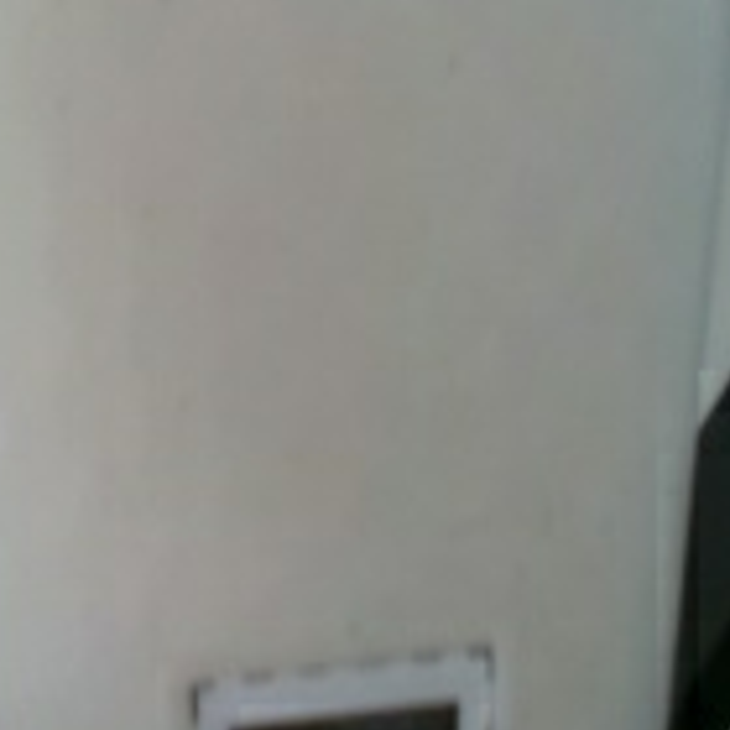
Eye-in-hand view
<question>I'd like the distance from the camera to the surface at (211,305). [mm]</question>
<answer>60 millimetres</answer>
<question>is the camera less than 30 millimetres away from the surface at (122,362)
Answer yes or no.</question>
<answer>no</answer>
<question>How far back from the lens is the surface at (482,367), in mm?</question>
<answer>64 millimetres</answer>
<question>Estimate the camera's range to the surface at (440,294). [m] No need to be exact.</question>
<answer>0.06 metres</answer>
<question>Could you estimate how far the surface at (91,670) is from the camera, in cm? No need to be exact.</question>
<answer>6 centimetres</answer>
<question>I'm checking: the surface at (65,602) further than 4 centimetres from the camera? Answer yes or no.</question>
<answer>yes</answer>
